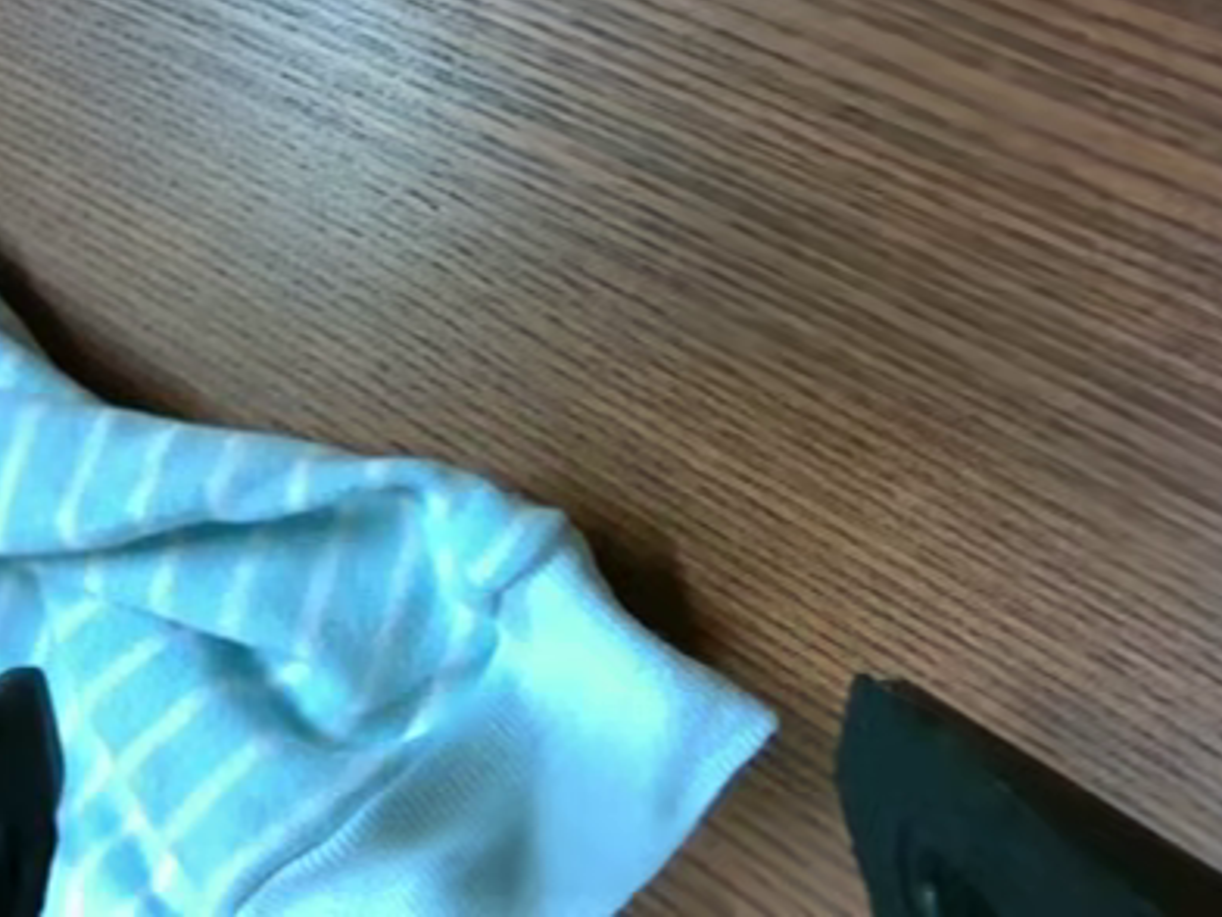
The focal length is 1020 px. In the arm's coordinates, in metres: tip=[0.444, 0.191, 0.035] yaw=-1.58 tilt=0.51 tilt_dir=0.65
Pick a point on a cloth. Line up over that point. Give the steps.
Cloth: pixel (381, 728)
Where the gripper would land: (551, 635)
Error right in the picture ≈ -0.022 m
Error up in the picture ≈ -0.014 m
Picture right, in the arm's axes = (cos(yaw), sin(yaw)) = (cos(-1.58), sin(-1.58)) = (-0.009, -1.000)
Picture up, in the arm's axes = (-sin(yaw), cos(yaw)) = (1.000, -0.009)
Move = error right × picture right + error up × picture up = -0.022 × (-0.009, -1.000) + (-0.014) × (1.000, -0.009) = (-0.014, 0.022) m
New position = tip + move = (0.444, 0.191) + (-0.014, 0.022) = (0.430, 0.213) m
Distance to move = √((-0.014)² + 0.022²) = 0.026 m
Lined up to begin with (within 0.02 m)? 0.026 ≥ 0.02, so no
